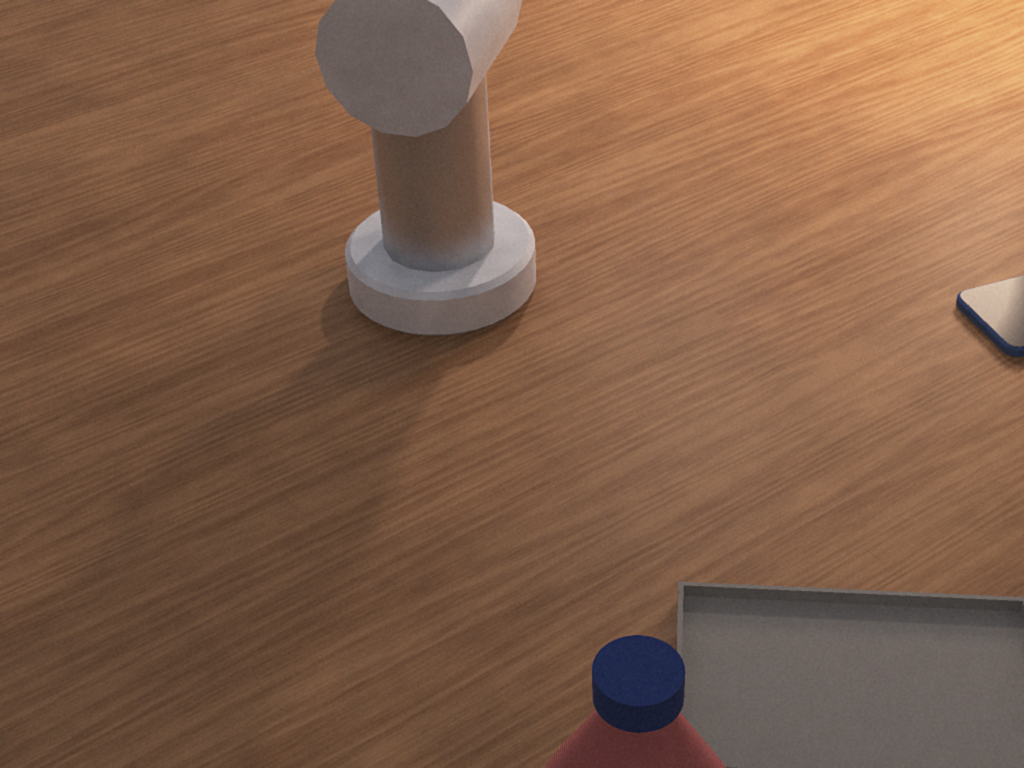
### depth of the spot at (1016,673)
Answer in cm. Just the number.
77.7

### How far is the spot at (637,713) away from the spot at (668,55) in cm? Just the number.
91.6

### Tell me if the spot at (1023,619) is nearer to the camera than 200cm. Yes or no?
yes

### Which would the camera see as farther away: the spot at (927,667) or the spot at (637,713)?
spot at (927,667)

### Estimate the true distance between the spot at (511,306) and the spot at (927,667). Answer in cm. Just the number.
37.6

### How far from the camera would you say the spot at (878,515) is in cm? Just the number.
87.4

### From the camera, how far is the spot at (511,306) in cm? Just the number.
102.9

